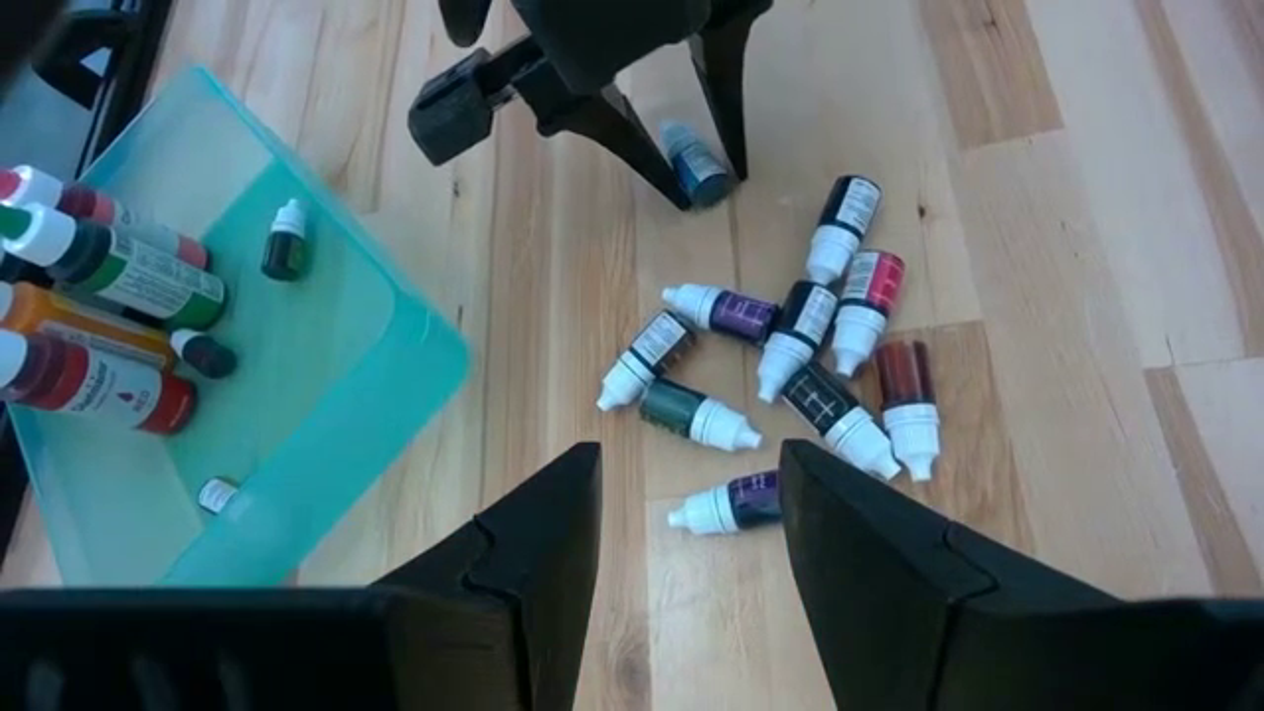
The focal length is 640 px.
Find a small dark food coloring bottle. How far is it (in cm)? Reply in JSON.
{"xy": [664, 338], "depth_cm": 25.6}
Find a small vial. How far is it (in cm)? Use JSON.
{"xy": [826, 405], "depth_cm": 22.8}
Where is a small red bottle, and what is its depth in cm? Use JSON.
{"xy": [60, 376], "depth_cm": 30.0}
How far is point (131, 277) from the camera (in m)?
0.33
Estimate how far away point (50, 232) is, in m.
0.30
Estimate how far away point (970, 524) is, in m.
0.21
